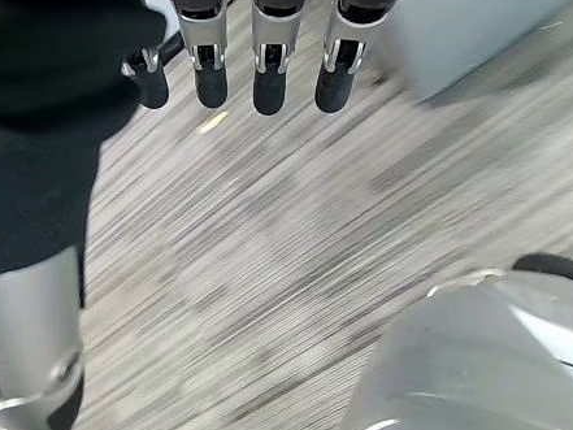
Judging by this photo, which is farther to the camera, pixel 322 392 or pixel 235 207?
pixel 235 207

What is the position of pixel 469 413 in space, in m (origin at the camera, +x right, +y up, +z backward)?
(0.072, -0.079, -0.177)

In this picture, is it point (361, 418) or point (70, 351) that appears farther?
point (361, 418)

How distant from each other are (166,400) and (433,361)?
65.5 cm

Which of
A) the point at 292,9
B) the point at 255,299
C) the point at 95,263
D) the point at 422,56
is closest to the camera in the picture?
the point at 292,9

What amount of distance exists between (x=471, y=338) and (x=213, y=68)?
200 mm

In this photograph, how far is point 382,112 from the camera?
2.326 ft

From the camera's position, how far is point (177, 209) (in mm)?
844

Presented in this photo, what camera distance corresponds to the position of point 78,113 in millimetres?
61

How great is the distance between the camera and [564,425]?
0.560 feet

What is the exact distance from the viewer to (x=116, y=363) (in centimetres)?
81.7

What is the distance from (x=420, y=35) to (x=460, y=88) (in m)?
0.169

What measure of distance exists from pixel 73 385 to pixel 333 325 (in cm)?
60.1

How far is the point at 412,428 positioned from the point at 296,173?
0.599 metres

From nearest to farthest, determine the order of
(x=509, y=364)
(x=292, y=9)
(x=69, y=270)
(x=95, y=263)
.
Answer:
(x=69, y=270) < (x=292, y=9) < (x=509, y=364) < (x=95, y=263)

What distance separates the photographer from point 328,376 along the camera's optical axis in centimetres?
64.1

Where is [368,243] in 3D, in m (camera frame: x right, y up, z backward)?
(0.127, -0.044, -0.666)

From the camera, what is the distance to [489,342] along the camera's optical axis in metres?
0.240

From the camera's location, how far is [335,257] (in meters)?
0.682

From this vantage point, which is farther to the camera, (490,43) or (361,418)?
(490,43)

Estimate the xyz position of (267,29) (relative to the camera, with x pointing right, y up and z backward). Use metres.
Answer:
(-0.008, 0.071, -0.155)

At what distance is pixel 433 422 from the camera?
17.3 cm

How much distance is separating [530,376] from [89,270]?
90.9 centimetres
